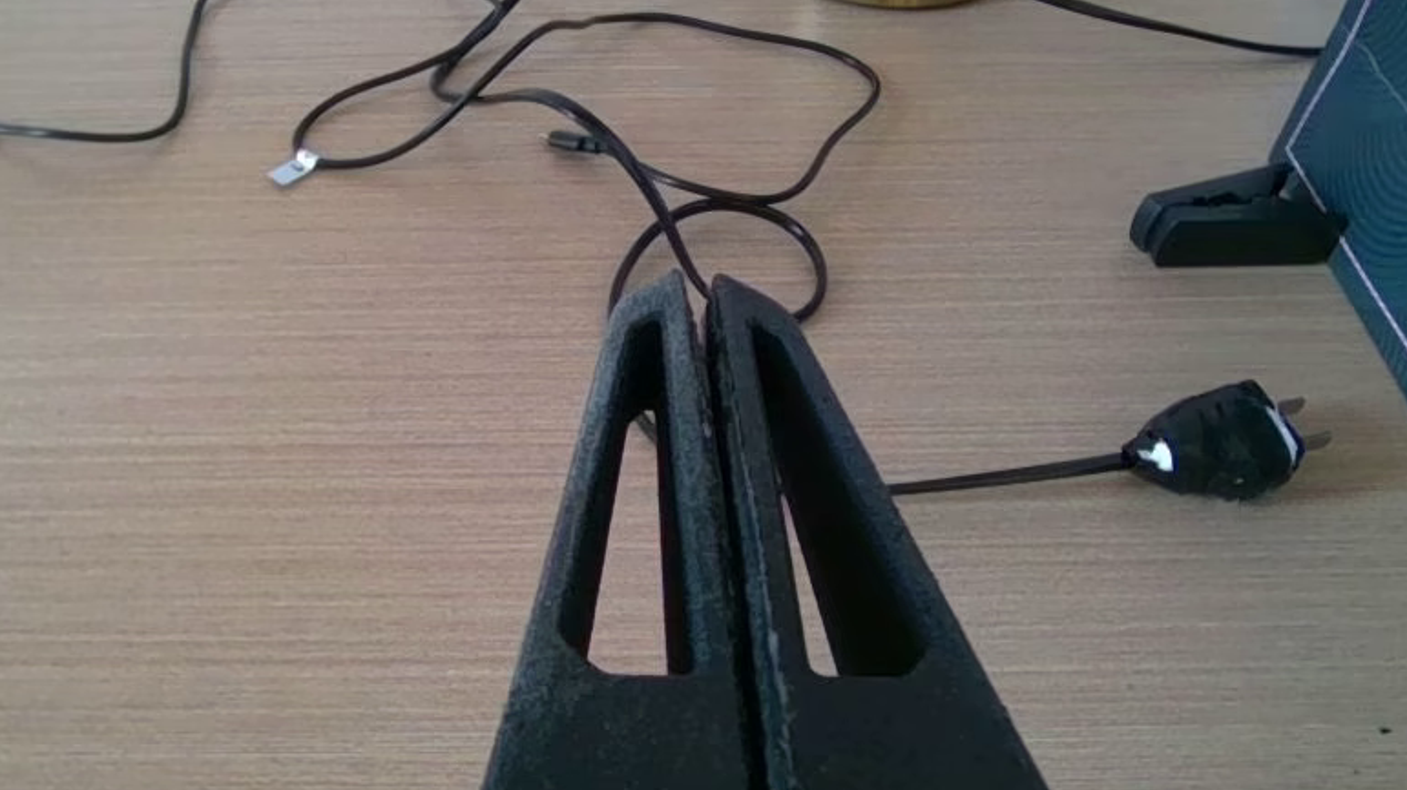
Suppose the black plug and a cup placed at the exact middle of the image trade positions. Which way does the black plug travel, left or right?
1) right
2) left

2)

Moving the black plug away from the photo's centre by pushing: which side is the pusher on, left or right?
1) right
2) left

2)

